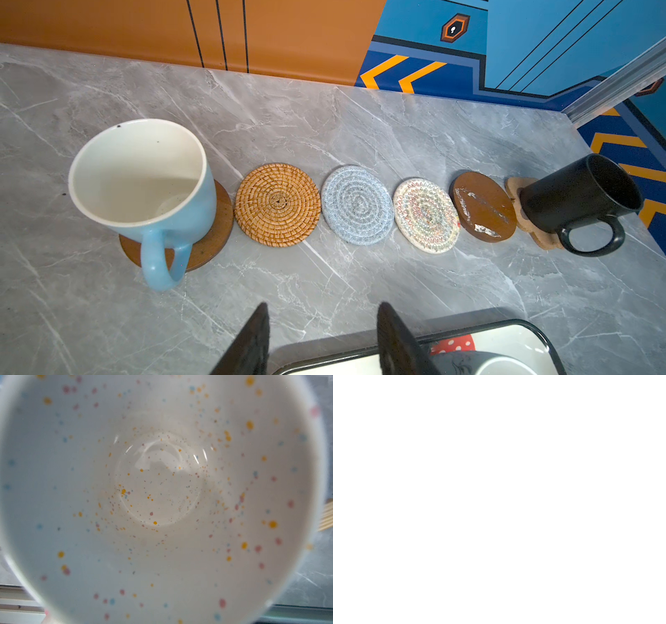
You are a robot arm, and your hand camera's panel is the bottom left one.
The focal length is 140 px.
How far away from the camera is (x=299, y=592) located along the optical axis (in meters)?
0.212

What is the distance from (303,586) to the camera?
211 mm

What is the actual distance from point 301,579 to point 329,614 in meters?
0.067

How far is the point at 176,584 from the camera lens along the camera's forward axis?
0.070m

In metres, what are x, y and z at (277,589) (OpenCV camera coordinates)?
(0.036, 0.028, 0.048)

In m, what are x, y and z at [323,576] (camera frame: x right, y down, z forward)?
(0.224, 0.103, 0.210)

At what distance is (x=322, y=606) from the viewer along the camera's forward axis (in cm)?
21.4

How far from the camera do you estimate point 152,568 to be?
81 millimetres

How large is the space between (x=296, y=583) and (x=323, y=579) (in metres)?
0.038

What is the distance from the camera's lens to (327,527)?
0.613 feet

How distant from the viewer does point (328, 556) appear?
0.207 meters

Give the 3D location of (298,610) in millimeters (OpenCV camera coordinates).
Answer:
(193, 152, 216)

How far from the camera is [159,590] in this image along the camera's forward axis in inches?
2.70

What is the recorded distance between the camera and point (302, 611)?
8.50 inches
